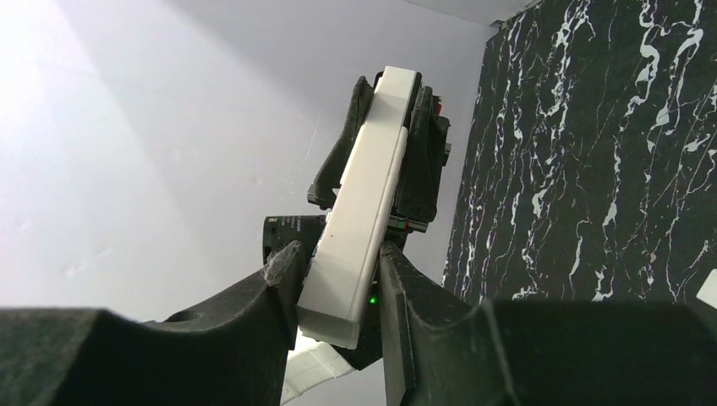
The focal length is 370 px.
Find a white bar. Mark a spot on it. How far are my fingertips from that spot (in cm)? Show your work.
Where the fingertips would meet: pixel (339, 250), depth ≈ 14.9 cm
White bar: pixel (336, 283), depth ≈ 12.4 cm
Ahead = object depth − fingertip depth = 12.4 − 14.9 = -2.5 cm
Right of the fingertips ≈ 0.0 cm
Down from the fingertips ≈ 0.8 cm
Straight-line distance = √(ahead² + right² + down²) = √((-2.5)² + 0.0² + 0.8²) = 2.6 cm
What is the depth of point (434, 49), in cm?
77.9
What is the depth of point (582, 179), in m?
0.456
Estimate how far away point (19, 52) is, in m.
0.637
